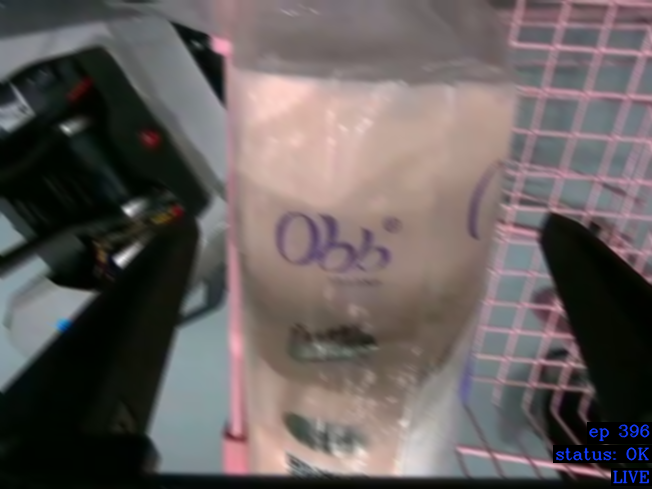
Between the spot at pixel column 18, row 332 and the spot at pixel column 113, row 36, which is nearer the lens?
the spot at pixel column 113, row 36

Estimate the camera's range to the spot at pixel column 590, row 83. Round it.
around 25 centimetres

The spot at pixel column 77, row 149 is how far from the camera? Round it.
around 66 centimetres

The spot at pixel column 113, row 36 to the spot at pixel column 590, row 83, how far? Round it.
around 57 centimetres

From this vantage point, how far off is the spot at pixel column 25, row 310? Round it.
around 76 centimetres

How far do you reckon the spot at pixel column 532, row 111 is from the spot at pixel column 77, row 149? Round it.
around 63 centimetres

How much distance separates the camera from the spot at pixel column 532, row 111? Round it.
around 26 centimetres

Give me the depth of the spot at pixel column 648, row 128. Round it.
around 26 centimetres

